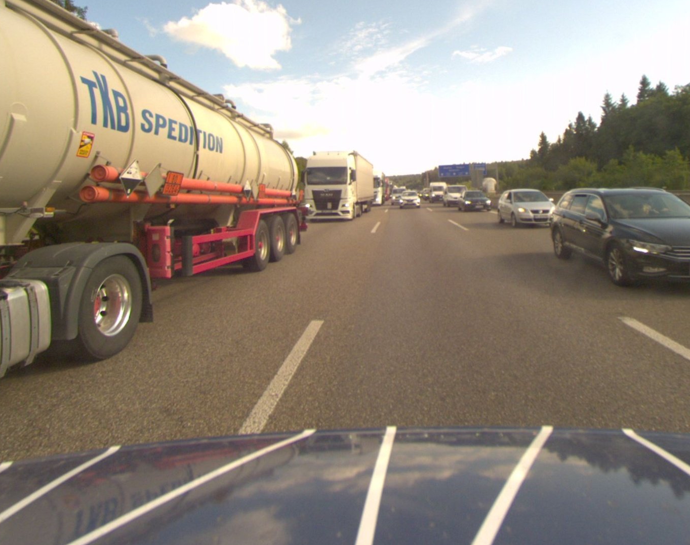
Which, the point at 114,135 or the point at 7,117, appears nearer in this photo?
the point at 7,117

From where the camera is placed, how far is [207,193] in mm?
6987

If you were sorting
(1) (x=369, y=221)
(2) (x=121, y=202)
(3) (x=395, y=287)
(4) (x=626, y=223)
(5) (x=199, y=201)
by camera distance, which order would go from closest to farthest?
(2) (x=121, y=202) → (5) (x=199, y=201) → (3) (x=395, y=287) → (4) (x=626, y=223) → (1) (x=369, y=221)

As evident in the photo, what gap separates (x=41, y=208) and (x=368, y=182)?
2966cm

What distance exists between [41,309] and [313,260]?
25.7 ft

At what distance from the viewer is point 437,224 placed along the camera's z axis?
20.6 meters

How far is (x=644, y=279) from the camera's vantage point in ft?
19.8

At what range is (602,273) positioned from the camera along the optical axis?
802 cm

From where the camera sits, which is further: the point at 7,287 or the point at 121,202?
the point at 121,202

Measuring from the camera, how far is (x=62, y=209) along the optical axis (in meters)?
4.84

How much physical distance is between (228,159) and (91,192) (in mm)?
3756

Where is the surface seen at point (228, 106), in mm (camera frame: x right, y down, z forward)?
(-2468, -3577, 9762)

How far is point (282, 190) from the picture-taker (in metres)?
11.9

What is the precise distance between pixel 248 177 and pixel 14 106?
551 centimetres

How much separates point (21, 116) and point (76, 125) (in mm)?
601

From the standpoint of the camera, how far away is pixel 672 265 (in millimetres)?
5726

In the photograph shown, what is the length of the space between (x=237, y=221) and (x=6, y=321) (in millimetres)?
6779

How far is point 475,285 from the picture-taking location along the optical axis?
785cm

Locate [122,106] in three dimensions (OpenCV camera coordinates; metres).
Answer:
(-2.42, -1.84, 5.11)

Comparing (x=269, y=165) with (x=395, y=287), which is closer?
(x=395, y=287)

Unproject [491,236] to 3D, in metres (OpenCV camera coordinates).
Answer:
(4.98, -1.24, 15.08)

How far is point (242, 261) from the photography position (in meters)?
8.71

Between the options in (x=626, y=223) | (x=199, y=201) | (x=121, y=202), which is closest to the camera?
(x=121, y=202)
